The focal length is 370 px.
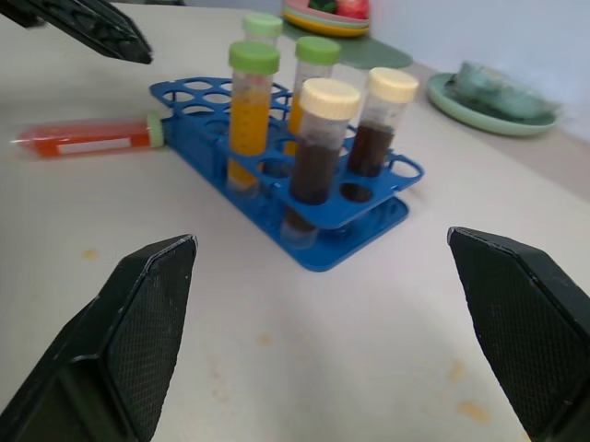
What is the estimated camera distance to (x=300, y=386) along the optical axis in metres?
0.197

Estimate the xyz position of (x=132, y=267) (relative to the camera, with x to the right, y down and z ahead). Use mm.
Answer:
(-31, 10, 72)

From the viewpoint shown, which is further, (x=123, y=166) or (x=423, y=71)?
(x=423, y=71)

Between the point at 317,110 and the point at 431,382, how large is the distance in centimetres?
17.1

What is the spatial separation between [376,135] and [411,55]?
55.1 centimetres

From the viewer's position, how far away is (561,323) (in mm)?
61

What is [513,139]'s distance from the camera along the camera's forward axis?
52.6cm

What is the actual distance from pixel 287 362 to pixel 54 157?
0.271 meters

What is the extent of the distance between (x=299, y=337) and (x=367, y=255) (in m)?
0.097

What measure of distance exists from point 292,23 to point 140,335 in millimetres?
847

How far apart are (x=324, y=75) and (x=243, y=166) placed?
10.3 centimetres

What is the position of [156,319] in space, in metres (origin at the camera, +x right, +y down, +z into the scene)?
(-0.027, 0.020, 0.073)

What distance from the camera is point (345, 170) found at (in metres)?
0.288

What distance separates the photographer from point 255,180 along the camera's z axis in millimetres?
292

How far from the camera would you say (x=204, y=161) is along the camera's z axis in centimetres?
32.2

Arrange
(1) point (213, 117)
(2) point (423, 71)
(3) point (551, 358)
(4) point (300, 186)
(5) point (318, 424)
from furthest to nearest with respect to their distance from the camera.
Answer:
(2) point (423, 71) > (1) point (213, 117) > (4) point (300, 186) > (5) point (318, 424) > (3) point (551, 358)

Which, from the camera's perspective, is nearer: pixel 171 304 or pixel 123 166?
pixel 171 304

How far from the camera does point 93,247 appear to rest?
251 millimetres

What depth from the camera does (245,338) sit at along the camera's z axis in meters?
0.215

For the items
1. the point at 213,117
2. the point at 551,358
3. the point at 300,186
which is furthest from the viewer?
the point at 213,117

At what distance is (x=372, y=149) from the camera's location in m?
0.275

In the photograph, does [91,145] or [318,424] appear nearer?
[318,424]

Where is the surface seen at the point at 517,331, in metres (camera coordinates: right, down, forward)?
(0.046, 0.022, 0.072)
